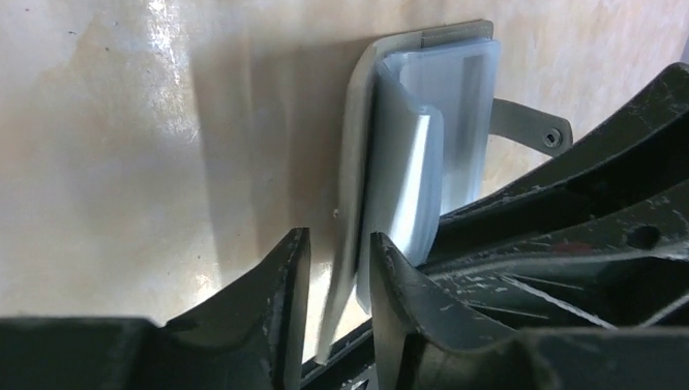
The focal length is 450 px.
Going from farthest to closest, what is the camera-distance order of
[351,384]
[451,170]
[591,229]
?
1. [351,384]
2. [451,170]
3. [591,229]

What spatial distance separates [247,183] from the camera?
0.516 ft

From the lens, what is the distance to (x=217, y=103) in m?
0.139

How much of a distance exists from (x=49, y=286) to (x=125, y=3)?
7.9 cm

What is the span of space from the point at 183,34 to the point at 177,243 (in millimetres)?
66

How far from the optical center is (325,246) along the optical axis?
201 millimetres

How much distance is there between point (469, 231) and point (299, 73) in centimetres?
9.0

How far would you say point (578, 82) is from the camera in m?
0.350

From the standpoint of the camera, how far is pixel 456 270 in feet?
0.529

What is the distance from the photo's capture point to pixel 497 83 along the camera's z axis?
0.851 ft

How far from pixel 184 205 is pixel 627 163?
0.156 metres

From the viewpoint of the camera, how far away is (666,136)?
0.156 m

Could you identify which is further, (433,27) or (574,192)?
(433,27)

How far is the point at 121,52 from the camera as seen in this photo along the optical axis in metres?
0.114

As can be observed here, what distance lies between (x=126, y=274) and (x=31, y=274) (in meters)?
0.026

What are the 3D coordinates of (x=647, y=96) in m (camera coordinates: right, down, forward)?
(0.110, -0.036, 0.163)

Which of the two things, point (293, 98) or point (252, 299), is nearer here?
point (252, 299)

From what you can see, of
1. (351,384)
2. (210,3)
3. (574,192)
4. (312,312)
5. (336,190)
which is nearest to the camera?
(312,312)

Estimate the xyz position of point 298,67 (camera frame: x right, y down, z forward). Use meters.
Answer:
(-0.016, -0.045, 0.156)

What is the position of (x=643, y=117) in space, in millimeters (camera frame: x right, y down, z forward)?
(107, -28, 160)

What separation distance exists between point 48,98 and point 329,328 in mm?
152

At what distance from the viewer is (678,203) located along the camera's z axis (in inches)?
5.41

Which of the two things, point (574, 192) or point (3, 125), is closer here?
point (3, 125)
